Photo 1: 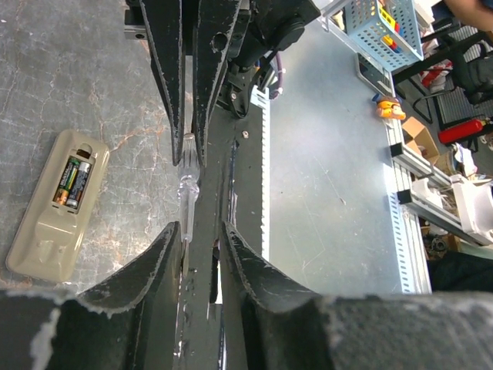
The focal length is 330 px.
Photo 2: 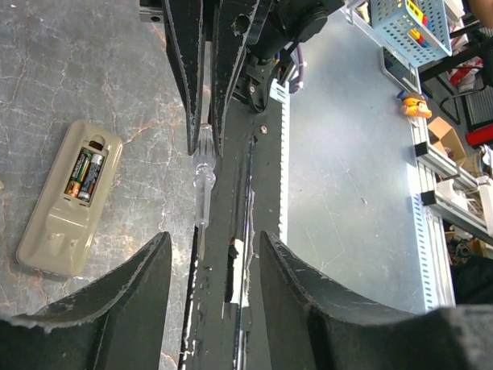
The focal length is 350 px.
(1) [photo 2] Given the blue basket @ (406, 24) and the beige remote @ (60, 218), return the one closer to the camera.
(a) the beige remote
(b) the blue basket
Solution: a
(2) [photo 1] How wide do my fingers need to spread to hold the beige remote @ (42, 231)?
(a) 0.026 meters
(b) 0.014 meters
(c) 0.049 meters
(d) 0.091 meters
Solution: c
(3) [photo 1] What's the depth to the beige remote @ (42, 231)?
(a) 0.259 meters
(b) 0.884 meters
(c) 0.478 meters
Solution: a
